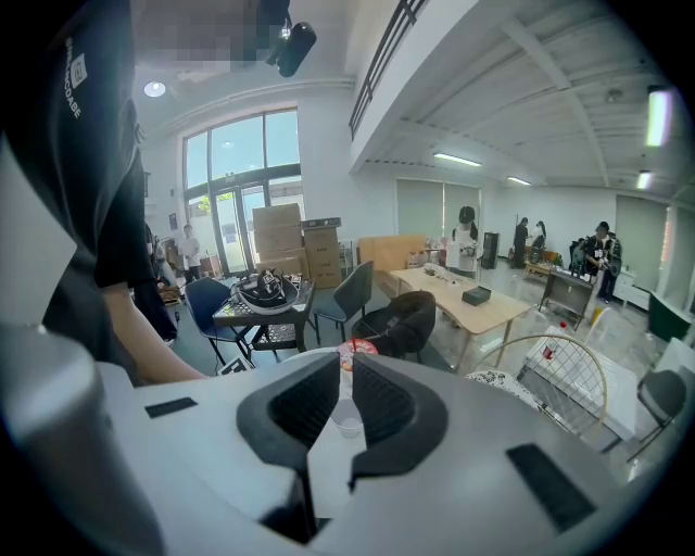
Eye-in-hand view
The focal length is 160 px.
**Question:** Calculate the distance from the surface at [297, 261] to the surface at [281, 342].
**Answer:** Somewhere around 1.77m.

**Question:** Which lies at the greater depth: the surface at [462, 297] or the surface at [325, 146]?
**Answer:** The surface at [325, 146] lies farther out.

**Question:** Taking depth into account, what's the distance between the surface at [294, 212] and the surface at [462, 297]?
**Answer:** I'd say 2.64m.

